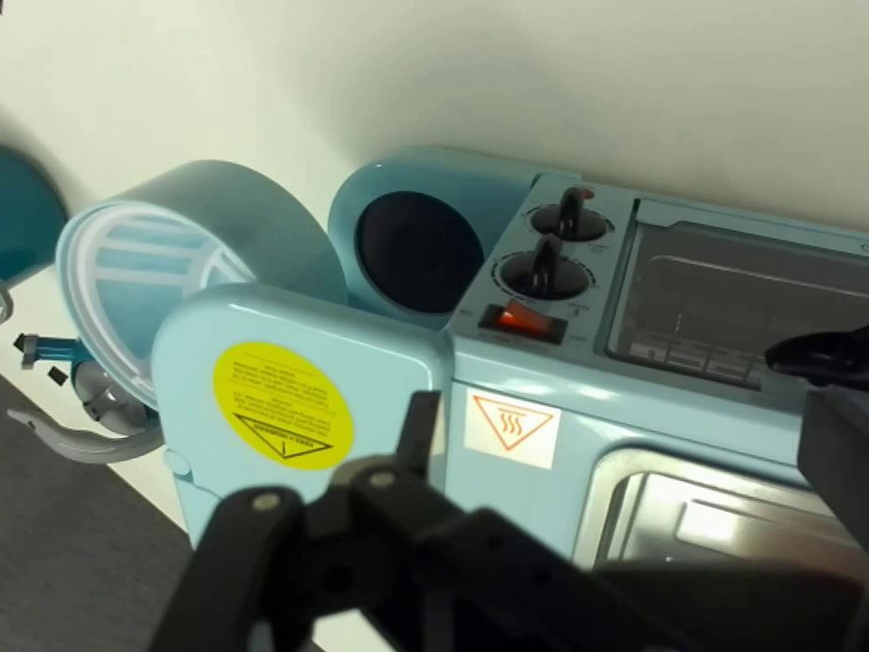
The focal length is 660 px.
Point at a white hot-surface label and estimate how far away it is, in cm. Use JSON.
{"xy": [510, 428], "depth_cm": 24.7}
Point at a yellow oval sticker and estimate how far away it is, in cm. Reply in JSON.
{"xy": [283, 405], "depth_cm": 26.3}
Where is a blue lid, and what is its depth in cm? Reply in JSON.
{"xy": [378, 362], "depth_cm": 23.6}
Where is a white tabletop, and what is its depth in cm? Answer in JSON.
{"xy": [722, 109], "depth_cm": 35.3}
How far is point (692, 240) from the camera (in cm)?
31.8
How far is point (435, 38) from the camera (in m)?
0.378
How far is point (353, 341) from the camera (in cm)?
23.6
